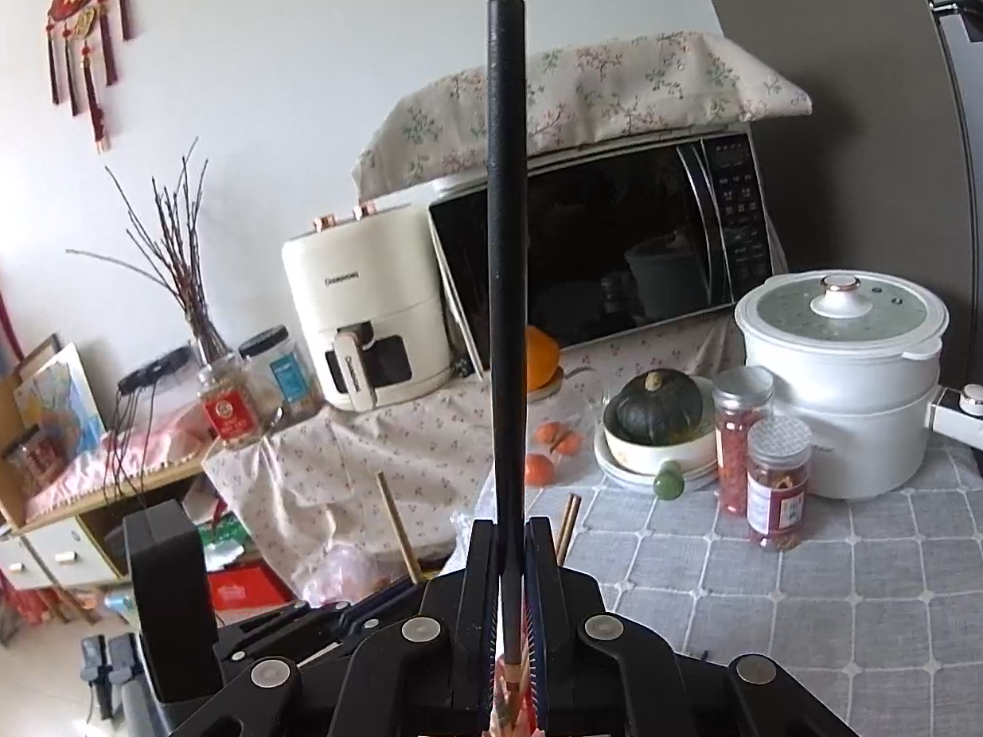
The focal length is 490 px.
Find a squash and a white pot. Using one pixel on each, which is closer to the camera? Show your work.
Squash: at (658, 410), depth ≈ 50.5 cm
White pot: at (852, 345), depth ≈ 33.4 cm
Compare the depths: 33.4 < 50.5
Closer to the camera: white pot
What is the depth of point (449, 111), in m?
0.493
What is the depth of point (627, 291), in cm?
63.0
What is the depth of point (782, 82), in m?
0.444
